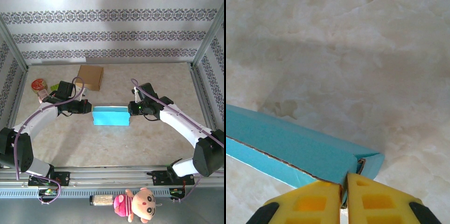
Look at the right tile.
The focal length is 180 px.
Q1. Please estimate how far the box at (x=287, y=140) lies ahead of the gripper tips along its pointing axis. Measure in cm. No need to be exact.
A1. 2 cm

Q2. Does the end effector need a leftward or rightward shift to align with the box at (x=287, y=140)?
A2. left

